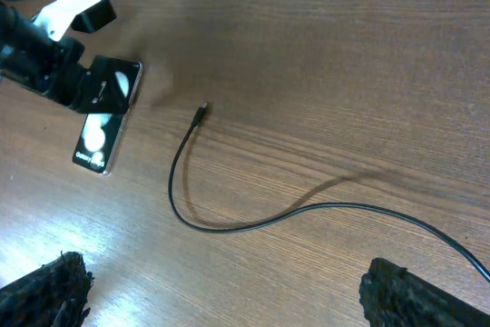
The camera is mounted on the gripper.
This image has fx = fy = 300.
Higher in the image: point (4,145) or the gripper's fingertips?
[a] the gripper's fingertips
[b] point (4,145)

[b]

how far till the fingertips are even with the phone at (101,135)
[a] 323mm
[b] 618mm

[a]

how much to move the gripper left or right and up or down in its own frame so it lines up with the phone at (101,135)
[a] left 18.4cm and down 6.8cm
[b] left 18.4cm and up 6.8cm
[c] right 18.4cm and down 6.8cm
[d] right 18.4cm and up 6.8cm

[a]

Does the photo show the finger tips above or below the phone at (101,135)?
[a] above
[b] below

[b]

